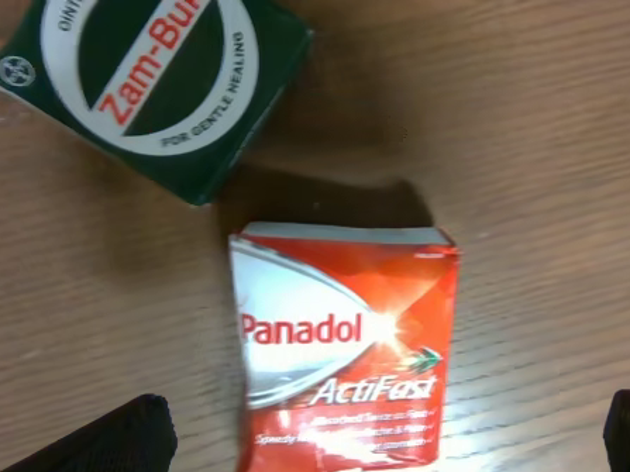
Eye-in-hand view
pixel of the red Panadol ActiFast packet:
column 344, row 351
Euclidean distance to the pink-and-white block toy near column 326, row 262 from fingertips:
no pink-and-white block toy in view
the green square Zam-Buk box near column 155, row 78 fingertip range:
0.110 m
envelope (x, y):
not visible
